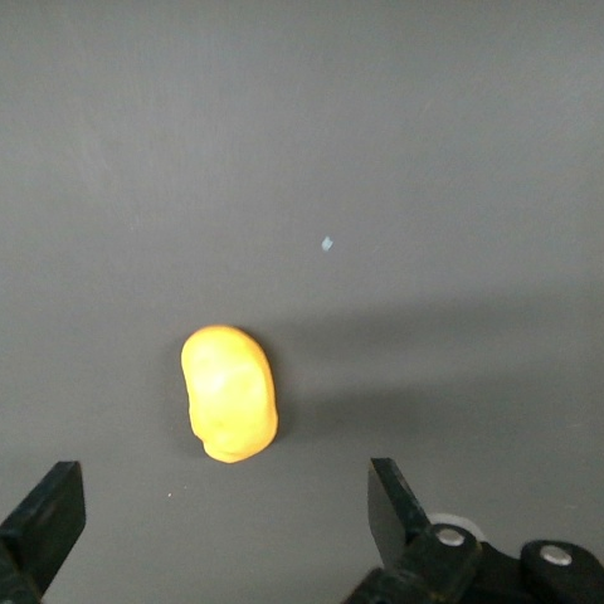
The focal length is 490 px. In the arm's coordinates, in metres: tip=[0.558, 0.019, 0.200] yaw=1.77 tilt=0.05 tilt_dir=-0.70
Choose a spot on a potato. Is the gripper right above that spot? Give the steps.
Potato: at (229, 394)
Going straight down, the gripper lands at: (251, 378)
Gap right in the image ≈ -0.013 m
Gap up in the image ≈ -0.010 m
Image right, in the arm's axes = (cos(yaw), sin(yaw)) = (cos(1.77), sin(1.77)) = (-0.198, 0.980)
Image up, in the arm's axes = (-sin(yaw), cos(yaw)) = (-0.980, -0.198)
Move = gap right × image right + gap up × image up = -0.013 × (-0.198, 0.980) + (-0.010) × (-0.980, -0.198) = (0.012, -0.011) m
Goal = tip + move = (0.558, 0.019) + (0.012, -0.011) = (0.570, 0.008) m
Length of the move = √(0.012² + (-0.011)²) = 0.016 m
Lined up (within 0.02 m)? 0.016 < 0.02, so yes
